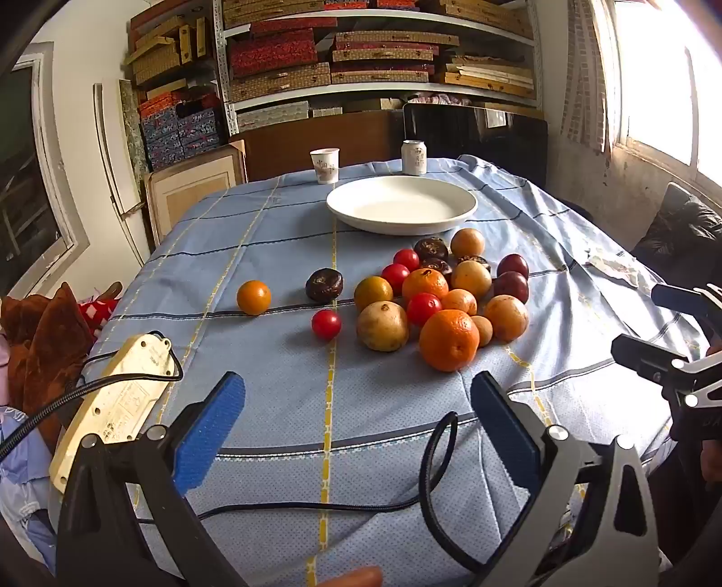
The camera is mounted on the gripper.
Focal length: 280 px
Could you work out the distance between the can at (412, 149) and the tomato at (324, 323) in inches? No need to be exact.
22 in
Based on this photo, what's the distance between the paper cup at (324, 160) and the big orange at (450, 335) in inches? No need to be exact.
23 in
